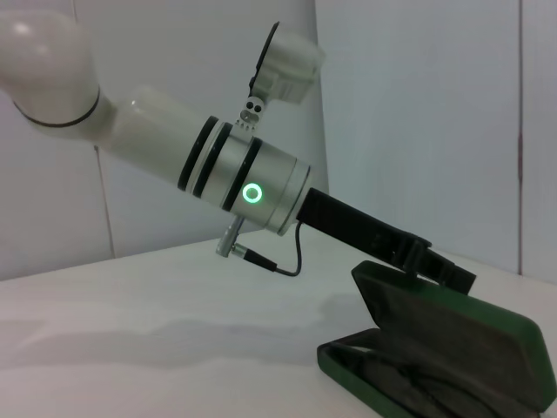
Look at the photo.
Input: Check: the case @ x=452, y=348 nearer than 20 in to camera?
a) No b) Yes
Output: b) Yes
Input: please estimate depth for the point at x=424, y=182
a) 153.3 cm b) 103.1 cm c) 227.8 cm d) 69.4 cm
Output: d) 69.4 cm
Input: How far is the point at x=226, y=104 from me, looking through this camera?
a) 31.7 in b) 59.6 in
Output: a) 31.7 in
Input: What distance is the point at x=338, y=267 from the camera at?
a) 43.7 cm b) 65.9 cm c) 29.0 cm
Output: b) 65.9 cm
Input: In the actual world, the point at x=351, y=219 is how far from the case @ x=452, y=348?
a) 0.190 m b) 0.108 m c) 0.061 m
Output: b) 0.108 m
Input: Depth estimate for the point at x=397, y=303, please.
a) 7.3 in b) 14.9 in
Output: b) 14.9 in
